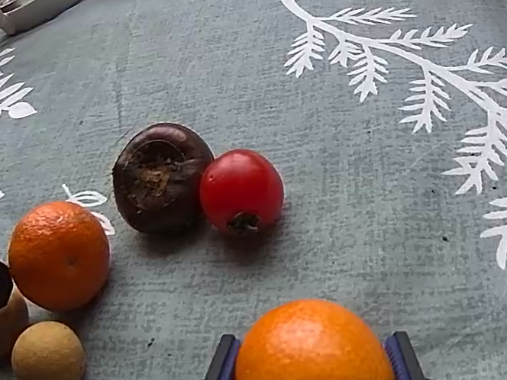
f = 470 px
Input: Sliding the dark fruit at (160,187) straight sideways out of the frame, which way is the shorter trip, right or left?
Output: left
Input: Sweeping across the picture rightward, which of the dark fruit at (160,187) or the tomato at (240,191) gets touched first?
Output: the dark fruit
